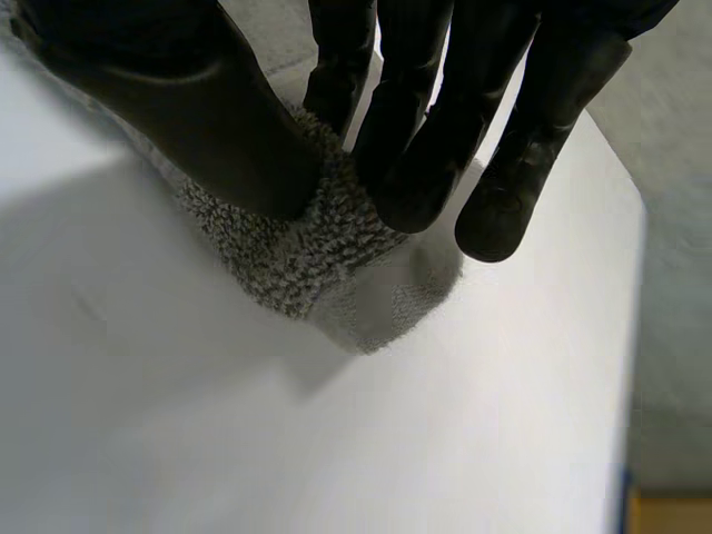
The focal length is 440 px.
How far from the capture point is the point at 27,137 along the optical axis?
0.503ft

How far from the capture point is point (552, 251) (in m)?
0.35

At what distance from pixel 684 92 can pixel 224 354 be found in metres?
0.63

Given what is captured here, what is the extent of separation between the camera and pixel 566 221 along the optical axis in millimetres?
401

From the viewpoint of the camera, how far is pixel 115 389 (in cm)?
15.0

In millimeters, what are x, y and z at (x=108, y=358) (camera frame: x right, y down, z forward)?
(-85, 33, 151)

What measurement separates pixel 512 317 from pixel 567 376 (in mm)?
74

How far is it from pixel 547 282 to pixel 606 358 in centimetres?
9.6

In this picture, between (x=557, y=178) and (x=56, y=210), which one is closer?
(x=56, y=210)

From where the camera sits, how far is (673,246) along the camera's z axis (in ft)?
2.03

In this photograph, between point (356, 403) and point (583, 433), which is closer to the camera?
point (356, 403)

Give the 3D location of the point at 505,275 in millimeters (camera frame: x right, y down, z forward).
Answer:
(107, 8, 305)

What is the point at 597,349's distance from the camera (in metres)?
0.36

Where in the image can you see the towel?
(323, 250)

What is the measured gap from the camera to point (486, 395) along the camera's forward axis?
0.874 feet

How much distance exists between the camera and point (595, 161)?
0.53 metres

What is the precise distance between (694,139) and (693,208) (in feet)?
0.31

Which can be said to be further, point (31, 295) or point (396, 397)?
point (396, 397)
